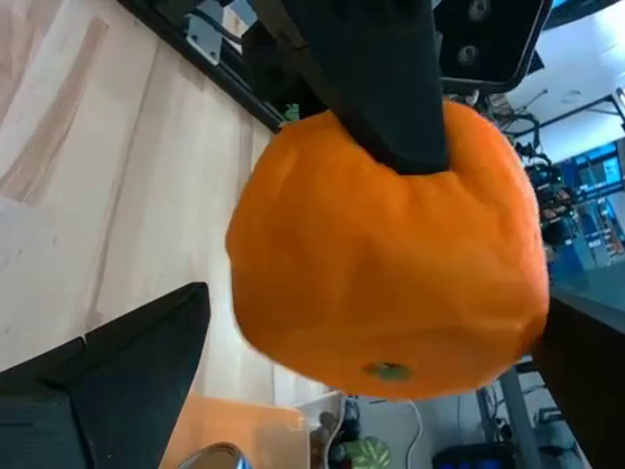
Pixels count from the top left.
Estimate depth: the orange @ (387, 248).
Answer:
~69 mm.
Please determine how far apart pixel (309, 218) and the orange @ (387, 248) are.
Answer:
~15 mm.
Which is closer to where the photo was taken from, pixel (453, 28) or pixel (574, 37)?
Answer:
Pixel (453, 28).
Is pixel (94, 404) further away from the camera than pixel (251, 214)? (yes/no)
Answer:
No.
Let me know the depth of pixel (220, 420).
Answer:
~391 mm.
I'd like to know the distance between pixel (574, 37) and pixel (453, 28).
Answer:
~4855 mm.
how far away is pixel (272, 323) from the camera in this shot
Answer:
~81 mm.
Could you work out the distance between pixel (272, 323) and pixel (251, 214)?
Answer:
~22 mm.
